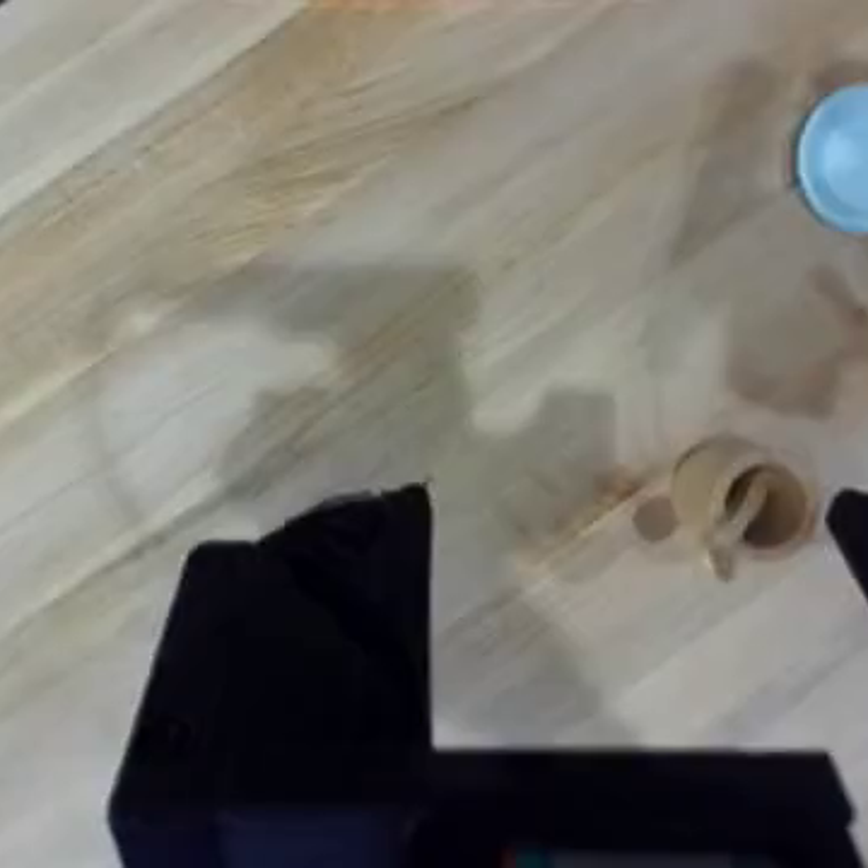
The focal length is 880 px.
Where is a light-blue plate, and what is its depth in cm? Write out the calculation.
Position in the image: (864, 141)
Opposite edges: (866, 85), (866, 232)
Size in the image = 232 − 85 = 147 px
Real size ≈ 8.1 cm
Depth = focal length × real size / size in the image = 880 × 8.1 / 147 = 48.5 cm
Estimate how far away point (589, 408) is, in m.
0.496
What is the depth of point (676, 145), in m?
0.491
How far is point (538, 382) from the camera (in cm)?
49.3
